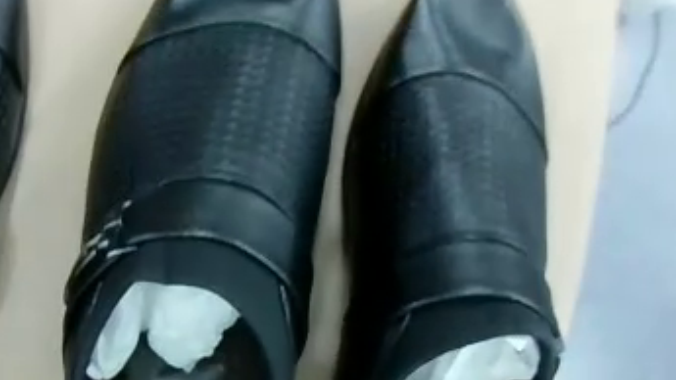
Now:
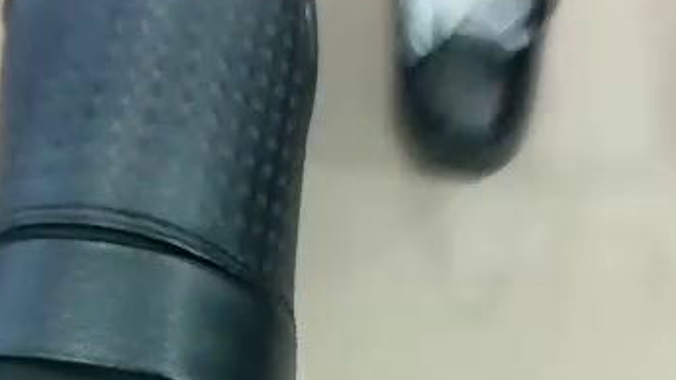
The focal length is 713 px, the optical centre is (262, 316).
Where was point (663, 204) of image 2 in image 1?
out of view
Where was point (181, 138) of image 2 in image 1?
moved
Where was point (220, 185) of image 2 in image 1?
moved
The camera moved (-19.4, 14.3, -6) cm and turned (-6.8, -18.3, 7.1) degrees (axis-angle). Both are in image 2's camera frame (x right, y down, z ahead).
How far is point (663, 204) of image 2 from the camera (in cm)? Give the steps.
Same point in image 1: out of view, so can't triangulate
Depth by eye ≈ 37.4 cm
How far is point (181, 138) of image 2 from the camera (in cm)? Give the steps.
Same point in image 1: it moved, so can't triangulate
Depth by eye ≈ 12.4 cm
